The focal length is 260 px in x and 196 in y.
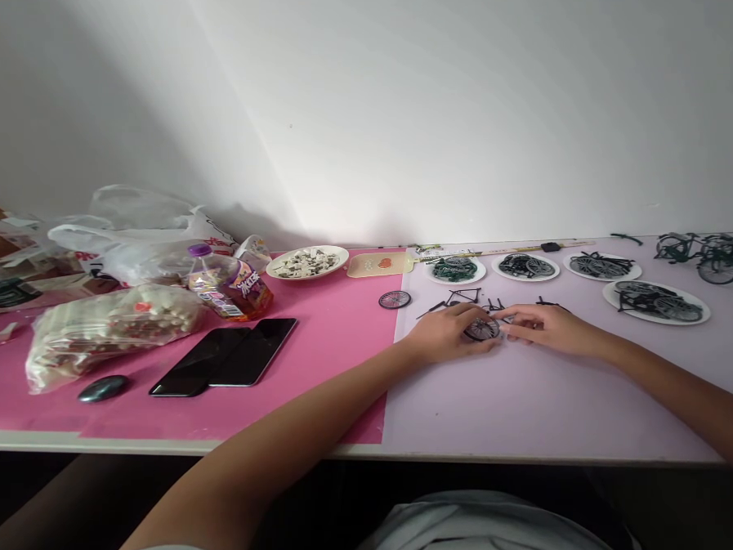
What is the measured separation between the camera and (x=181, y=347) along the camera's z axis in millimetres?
545

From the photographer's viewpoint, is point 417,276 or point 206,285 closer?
point 206,285

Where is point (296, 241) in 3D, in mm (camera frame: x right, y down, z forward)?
(-215, -144, 876)

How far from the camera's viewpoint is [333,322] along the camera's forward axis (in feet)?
1.688

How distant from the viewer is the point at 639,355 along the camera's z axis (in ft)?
0.809

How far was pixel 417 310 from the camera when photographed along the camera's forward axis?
49.7 centimetres

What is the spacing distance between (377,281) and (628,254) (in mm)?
625

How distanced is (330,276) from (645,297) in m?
0.671

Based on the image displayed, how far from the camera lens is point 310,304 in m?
0.586

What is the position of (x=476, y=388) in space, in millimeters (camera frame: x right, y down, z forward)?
(142, 194, 313)

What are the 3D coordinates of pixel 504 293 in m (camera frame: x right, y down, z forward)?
(0.283, 0.052, 0.487)

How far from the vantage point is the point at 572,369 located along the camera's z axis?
291mm

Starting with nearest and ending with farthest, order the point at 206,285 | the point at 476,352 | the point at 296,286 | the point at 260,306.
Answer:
the point at 476,352, the point at 206,285, the point at 260,306, the point at 296,286

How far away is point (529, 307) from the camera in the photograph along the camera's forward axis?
35.1cm

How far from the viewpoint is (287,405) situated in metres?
0.300

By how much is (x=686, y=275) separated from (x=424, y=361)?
622 mm

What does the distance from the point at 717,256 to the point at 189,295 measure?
1064 mm

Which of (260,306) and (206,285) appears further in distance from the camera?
(260,306)

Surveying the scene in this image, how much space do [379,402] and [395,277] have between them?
0.363 m

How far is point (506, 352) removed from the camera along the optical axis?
349 millimetres

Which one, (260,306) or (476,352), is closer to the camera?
(476,352)

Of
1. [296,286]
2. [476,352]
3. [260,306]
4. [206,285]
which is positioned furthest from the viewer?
[296,286]

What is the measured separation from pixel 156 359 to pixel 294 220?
1.670ft
